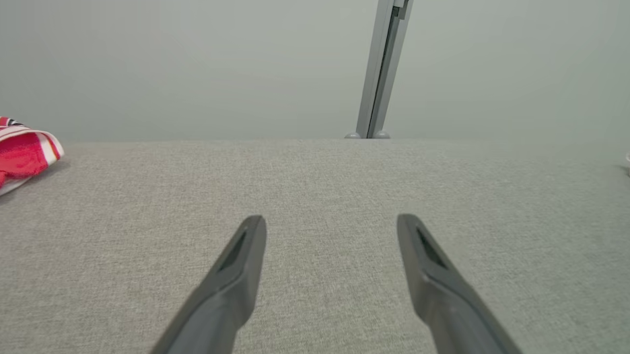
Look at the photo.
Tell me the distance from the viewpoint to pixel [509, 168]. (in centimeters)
36.6 centimeters
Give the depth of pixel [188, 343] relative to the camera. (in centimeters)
6.3 centimeters
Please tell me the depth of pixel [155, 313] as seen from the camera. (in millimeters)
179 millimeters
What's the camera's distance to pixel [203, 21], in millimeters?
565 millimeters
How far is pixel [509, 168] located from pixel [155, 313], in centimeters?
37.1 centimeters
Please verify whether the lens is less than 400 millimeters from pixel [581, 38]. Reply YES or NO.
NO
